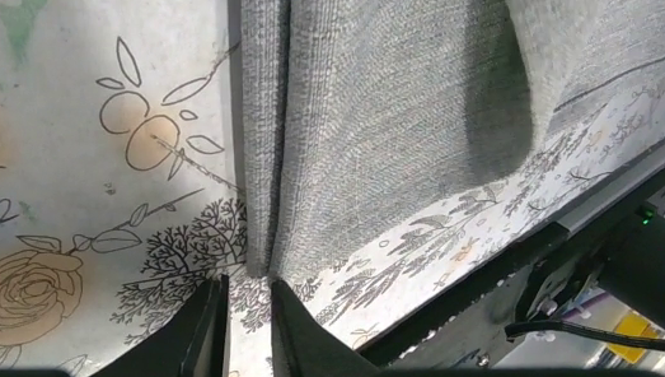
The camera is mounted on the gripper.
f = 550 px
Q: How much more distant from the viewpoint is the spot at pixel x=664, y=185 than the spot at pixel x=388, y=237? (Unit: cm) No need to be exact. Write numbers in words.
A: Twenty-two centimetres
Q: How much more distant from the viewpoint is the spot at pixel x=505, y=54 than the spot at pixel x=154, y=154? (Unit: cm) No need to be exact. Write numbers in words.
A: Seven centimetres
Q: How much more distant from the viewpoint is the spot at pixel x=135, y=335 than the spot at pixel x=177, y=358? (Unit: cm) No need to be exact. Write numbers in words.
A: Five centimetres
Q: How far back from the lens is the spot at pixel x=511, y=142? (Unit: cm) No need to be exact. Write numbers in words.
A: Twenty-one centimetres
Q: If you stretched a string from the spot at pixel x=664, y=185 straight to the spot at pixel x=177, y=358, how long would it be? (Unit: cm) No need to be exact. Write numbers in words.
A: Forty-two centimetres
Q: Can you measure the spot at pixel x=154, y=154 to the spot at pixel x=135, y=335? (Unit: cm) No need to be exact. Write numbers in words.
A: Five centimetres
